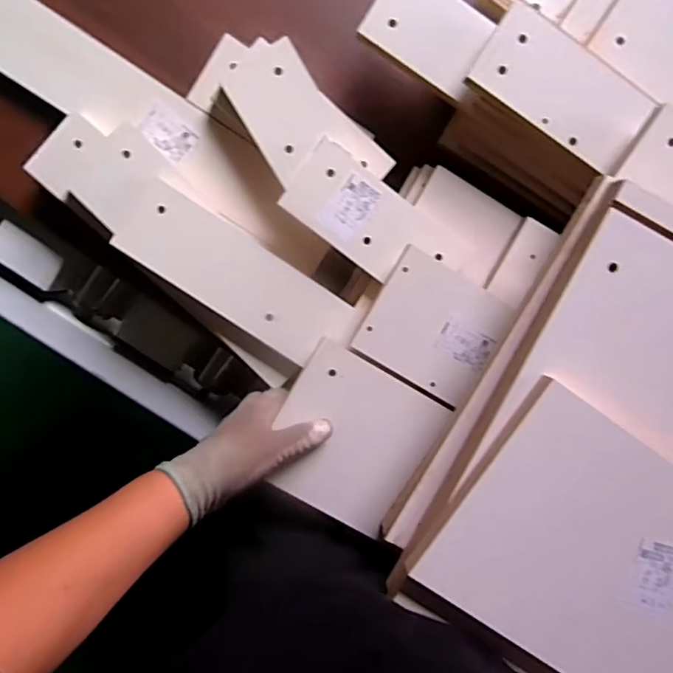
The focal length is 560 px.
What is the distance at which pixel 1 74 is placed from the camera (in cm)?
56.6

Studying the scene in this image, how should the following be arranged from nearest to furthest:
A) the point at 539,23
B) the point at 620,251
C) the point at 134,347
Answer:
the point at 620,251, the point at 539,23, the point at 134,347

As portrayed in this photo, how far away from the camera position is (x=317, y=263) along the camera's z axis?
59.3cm

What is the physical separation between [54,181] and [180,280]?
164mm

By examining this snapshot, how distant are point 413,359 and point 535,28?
0.32 meters

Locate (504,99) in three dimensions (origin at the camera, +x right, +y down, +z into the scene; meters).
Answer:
(0.153, -0.215, 0.506)

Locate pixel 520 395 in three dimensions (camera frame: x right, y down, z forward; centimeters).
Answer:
(14.1, 4.5, 42.5)

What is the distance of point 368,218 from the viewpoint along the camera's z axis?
0.54 m

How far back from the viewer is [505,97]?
505mm

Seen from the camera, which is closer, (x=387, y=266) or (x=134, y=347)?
(x=387, y=266)

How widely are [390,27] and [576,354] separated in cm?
34.9

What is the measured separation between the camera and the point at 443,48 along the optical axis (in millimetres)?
528

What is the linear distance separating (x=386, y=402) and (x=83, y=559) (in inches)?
10.98

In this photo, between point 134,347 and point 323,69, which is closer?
point 323,69

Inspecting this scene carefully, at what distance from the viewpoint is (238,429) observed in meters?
0.50

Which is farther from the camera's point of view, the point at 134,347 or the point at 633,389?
the point at 134,347

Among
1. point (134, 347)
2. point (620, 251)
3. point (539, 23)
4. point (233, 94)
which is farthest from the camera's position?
point (134, 347)

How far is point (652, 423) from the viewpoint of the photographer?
43.9cm

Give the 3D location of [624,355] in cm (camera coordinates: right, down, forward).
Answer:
(22.3, 1.5, 43.1)

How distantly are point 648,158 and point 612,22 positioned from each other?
15.4 centimetres

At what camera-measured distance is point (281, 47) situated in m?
0.54

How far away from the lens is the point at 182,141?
1.894 feet

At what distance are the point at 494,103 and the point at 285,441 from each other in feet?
1.20
